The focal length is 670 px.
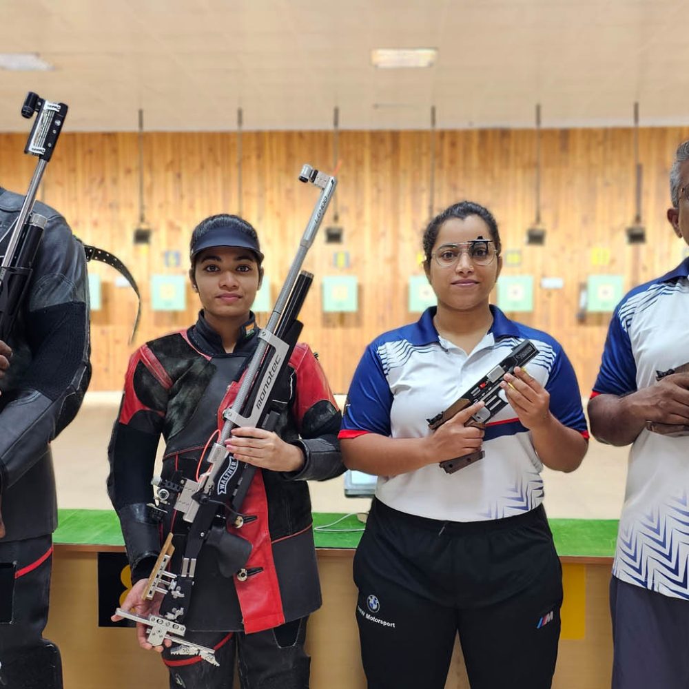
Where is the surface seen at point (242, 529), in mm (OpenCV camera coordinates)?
(-222, 405, 1459)

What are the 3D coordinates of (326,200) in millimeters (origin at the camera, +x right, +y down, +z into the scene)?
(-38, -311, 1436)

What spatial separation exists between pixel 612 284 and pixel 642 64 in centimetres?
285

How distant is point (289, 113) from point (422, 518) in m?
6.48

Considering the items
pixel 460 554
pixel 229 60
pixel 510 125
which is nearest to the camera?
pixel 460 554

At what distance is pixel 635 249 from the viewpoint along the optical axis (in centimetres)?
787

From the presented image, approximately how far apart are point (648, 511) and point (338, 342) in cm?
679

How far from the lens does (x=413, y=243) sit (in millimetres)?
8008

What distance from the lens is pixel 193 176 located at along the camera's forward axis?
8.04m

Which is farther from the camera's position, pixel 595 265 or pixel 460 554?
pixel 595 265

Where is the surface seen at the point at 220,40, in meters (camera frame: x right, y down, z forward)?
(-0.94, -2.31, 5.05)

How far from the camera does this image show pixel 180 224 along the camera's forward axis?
8.12 m

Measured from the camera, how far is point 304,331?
797 centimetres

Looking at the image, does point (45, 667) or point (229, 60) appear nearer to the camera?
point (45, 667)

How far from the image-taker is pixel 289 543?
150cm

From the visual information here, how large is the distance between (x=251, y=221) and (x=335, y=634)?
658 cm

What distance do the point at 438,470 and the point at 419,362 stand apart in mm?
240

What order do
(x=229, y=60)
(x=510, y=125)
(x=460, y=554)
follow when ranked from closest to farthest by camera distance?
(x=460, y=554) < (x=229, y=60) < (x=510, y=125)

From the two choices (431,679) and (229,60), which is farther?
(229,60)

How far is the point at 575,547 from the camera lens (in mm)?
1941

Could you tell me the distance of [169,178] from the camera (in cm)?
807

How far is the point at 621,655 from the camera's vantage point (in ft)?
4.66

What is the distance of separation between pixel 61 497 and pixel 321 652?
2923 millimetres
